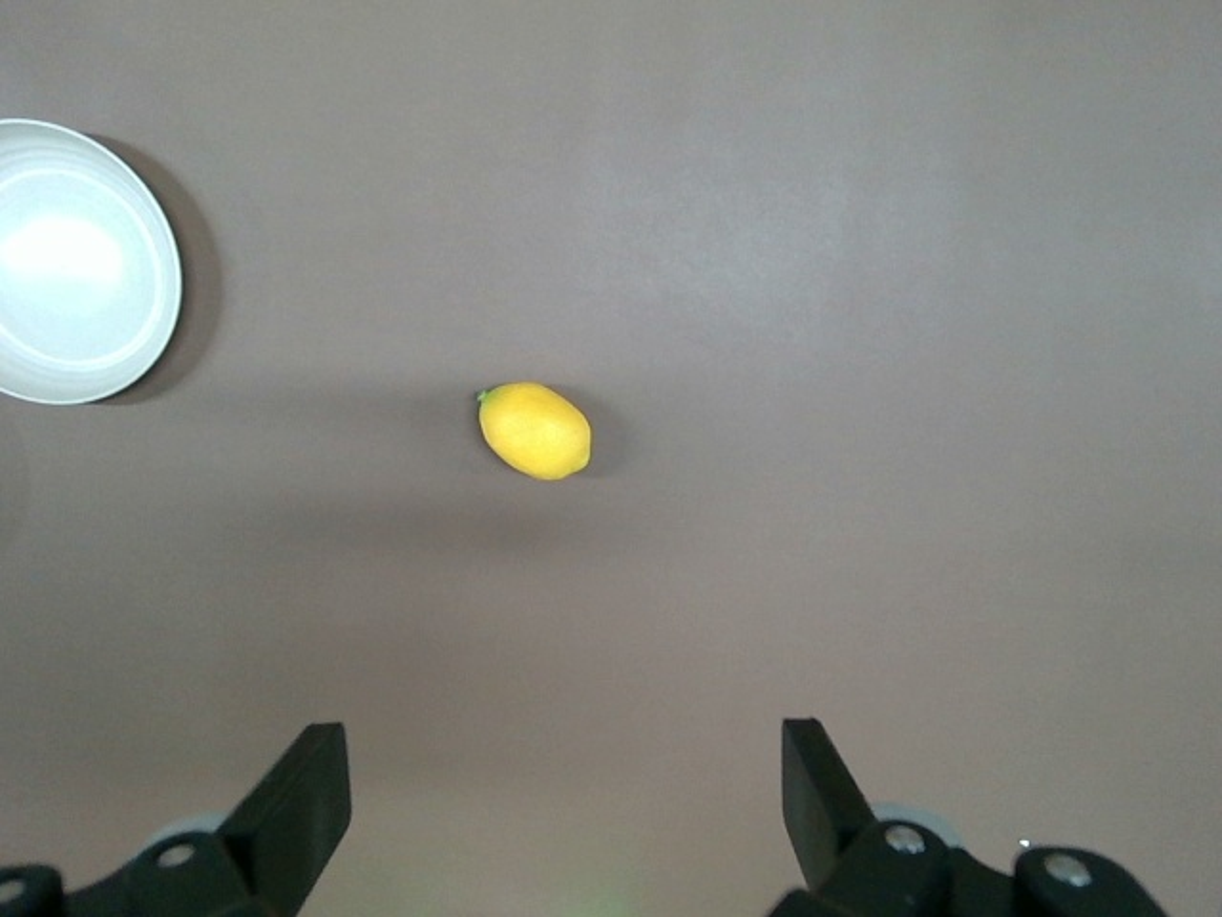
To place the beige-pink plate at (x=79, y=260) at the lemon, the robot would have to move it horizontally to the right in the image.
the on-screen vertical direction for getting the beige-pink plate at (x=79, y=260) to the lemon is down
